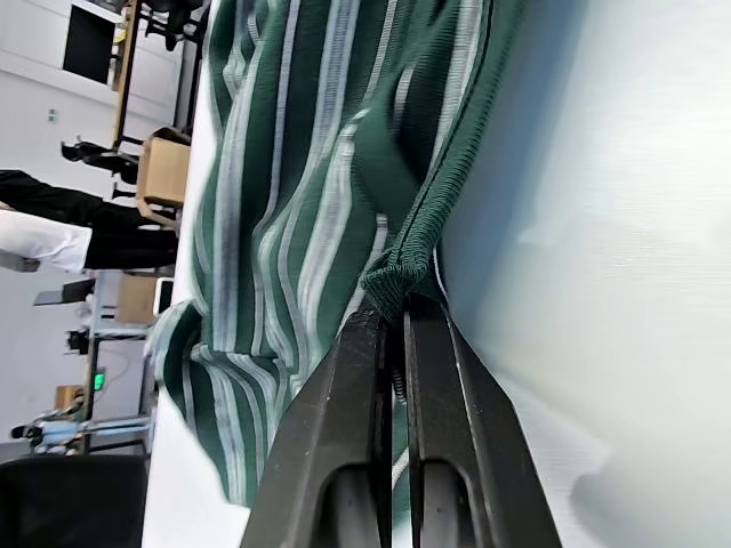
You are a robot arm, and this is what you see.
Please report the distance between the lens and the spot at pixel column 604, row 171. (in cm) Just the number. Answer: 9.2
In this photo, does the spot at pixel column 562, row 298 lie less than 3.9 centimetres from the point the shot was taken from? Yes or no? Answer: no
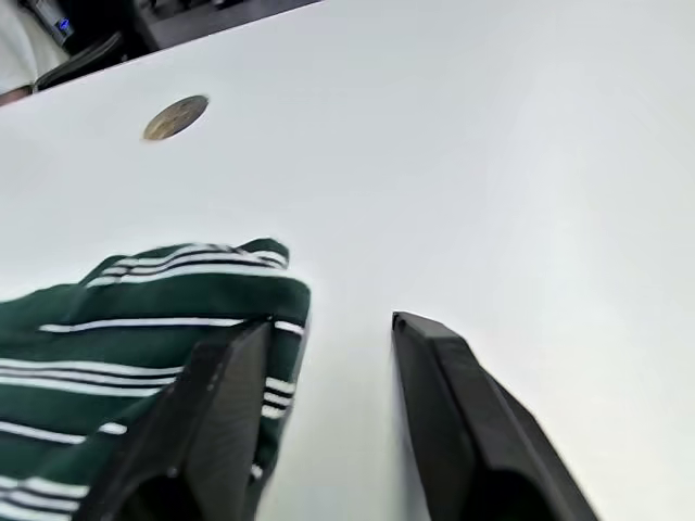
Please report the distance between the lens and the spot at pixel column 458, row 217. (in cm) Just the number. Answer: 12.9
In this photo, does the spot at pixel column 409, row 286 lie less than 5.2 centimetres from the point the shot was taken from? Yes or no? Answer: no
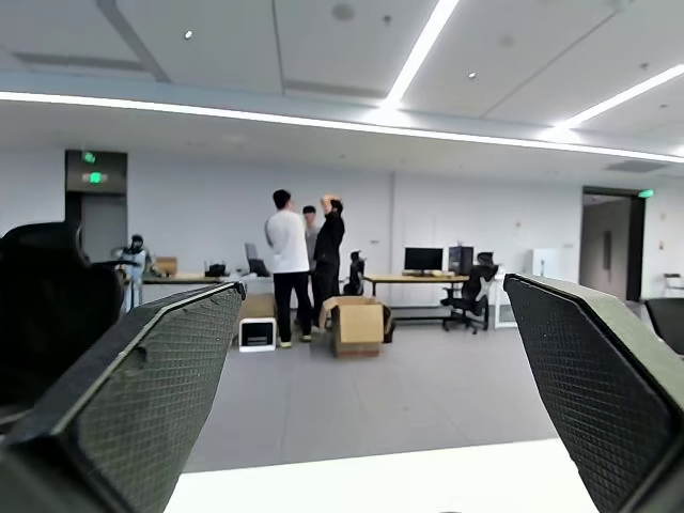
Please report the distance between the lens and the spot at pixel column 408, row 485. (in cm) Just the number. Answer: 39.3
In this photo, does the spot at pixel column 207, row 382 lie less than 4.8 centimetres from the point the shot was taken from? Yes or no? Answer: no
